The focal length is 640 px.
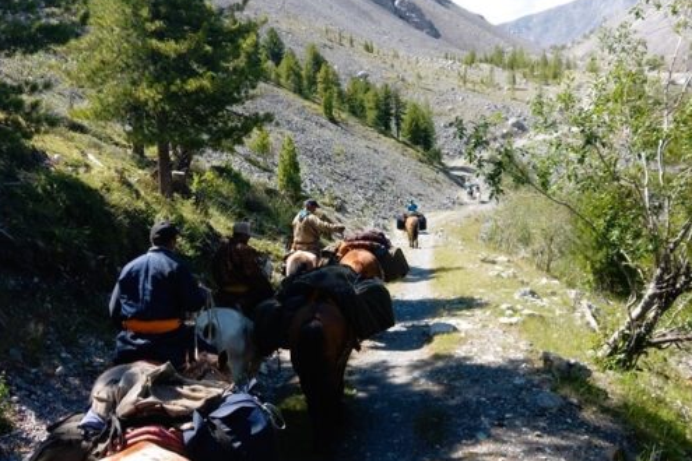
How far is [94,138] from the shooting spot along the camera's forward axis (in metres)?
23.3

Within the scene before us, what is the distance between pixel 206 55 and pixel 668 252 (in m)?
11.8

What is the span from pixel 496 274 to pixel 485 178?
9.02 meters

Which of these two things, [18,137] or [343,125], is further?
[343,125]

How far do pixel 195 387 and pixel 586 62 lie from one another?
8773mm

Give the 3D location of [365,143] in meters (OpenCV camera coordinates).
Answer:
(2.10, -9.31, 68.28)

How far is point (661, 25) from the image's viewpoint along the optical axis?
396 inches

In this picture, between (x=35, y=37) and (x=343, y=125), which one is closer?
(x=35, y=37)

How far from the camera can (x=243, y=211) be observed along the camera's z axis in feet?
80.1

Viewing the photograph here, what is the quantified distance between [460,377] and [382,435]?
2078 mm

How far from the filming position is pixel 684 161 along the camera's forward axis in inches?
393

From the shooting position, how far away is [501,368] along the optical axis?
9.94 meters

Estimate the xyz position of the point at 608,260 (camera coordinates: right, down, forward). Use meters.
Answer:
(8.65, 0.99, 20.99)

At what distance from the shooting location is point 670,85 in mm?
11050

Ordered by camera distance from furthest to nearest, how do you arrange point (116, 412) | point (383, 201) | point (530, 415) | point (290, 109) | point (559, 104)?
point (290, 109), point (383, 201), point (559, 104), point (530, 415), point (116, 412)

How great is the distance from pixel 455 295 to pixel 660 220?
6.27m

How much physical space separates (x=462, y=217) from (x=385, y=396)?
37.0m

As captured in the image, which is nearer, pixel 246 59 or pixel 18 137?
pixel 18 137

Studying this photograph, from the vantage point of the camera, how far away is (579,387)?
9119 mm

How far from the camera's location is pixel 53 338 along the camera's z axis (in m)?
9.23

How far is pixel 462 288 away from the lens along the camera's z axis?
56.0ft

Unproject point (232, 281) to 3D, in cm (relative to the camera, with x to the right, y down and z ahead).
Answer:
(-162, 73, 929)

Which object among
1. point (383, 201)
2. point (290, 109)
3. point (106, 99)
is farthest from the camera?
point (290, 109)
